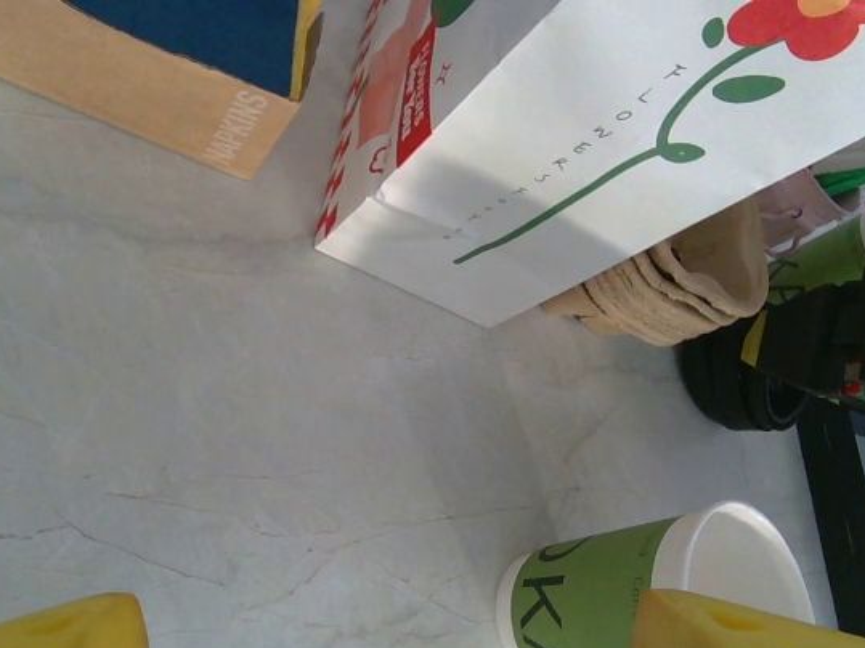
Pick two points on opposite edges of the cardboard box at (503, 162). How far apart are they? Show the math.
Real span ≈ 20.0 cm
Endpoints: (334, 162), (809, 162)
Span in the image = 809 - 334 = 475 px
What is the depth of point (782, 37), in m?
0.18
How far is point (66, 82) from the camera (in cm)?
24.2
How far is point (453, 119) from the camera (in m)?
0.22
